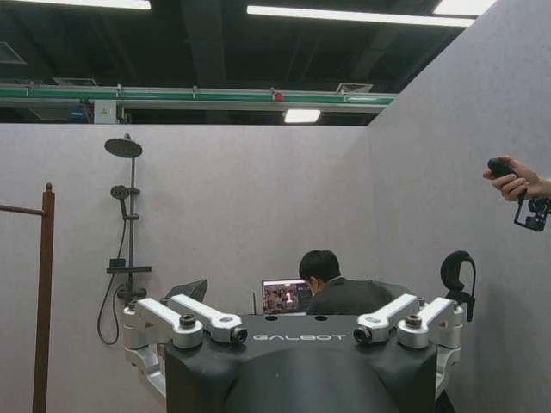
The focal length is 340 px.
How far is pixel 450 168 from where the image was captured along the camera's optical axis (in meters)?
1.71

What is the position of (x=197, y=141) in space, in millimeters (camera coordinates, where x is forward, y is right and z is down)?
(2544, -561, -504)

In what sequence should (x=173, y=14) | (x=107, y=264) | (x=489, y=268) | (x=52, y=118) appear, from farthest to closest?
(x=52, y=118) > (x=173, y=14) > (x=107, y=264) > (x=489, y=268)

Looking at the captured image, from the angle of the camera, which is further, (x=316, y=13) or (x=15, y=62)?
(x=15, y=62)

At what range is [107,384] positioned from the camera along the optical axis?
2.20m

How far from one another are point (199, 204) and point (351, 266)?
4.027 feet

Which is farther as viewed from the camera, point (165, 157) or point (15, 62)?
point (15, 62)

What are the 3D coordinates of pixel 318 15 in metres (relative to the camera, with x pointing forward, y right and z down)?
(3.520, 0.496, -2.034)

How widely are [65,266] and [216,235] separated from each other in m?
1.04

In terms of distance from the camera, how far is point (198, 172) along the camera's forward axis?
2.51 metres

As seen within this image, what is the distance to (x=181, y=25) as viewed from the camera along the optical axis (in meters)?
4.26

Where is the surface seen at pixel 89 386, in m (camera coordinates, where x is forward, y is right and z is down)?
(2.185, -1.194, 1.176)

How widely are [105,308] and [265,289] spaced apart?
3.610ft

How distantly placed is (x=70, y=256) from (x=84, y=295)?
0.29 metres

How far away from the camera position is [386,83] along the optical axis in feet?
18.18

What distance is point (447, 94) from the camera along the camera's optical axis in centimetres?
172.6

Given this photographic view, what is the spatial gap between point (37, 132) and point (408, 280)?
2.77 metres

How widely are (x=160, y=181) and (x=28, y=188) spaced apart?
2.963 ft

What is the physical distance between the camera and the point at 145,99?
4.18 meters

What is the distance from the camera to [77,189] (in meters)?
2.38

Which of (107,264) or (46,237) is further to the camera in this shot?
(107,264)

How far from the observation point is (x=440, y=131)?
178.9cm

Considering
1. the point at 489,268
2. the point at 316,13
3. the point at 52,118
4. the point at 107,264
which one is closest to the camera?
the point at 489,268
